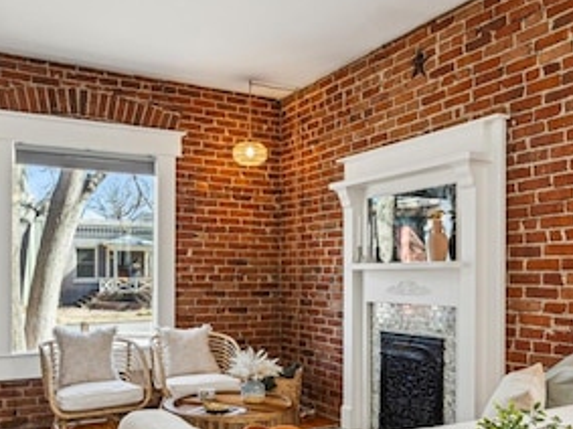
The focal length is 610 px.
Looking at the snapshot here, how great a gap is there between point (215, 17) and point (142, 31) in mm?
595

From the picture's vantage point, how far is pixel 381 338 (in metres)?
4.61

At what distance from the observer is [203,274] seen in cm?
559

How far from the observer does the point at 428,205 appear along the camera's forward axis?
166 inches

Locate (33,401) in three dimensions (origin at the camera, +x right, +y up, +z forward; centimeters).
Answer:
(-203, -151, 476)

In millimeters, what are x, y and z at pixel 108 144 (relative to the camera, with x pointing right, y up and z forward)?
(-1498, 564, 5267)

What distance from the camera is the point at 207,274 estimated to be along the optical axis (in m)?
5.60

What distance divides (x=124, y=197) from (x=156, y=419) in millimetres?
3670

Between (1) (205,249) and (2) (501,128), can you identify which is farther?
(1) (205,249)

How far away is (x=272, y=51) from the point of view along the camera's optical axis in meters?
4.91

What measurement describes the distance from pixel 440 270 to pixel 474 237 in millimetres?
390

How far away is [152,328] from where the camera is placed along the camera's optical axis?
5364mm

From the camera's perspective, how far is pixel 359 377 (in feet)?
15.6

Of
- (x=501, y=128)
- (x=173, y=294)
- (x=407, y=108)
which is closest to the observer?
(x=501, y=128)

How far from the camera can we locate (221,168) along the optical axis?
5785 millimetres

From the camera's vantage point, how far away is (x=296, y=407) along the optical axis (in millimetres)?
3578

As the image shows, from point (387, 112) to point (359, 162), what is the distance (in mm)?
444

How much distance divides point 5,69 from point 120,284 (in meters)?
1.92

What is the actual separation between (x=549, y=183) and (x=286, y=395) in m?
1.95

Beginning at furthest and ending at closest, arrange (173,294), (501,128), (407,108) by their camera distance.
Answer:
(173,294), (407,108), (501,128)

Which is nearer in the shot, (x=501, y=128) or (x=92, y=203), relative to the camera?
(x=501, y=128)

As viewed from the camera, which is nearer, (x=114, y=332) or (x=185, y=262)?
(x=114, y=332)

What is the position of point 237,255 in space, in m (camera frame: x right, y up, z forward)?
(-0.46, -0.41, 5.79)
